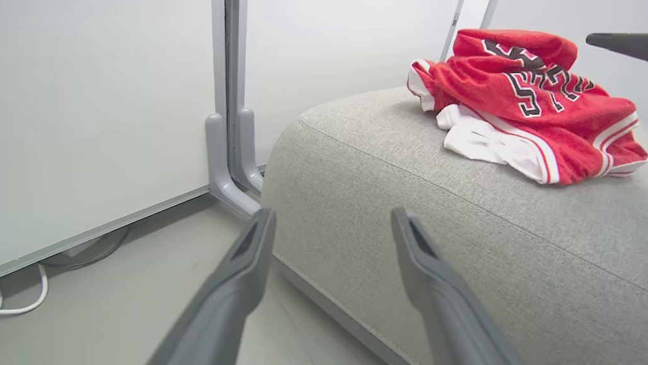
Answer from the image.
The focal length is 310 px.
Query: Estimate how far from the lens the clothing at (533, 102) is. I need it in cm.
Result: 34.1 cm
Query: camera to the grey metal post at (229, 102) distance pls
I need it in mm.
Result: 649 mm
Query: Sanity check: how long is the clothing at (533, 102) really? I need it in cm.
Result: 27.5 cm
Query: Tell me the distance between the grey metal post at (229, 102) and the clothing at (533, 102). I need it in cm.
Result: 55.5 cm
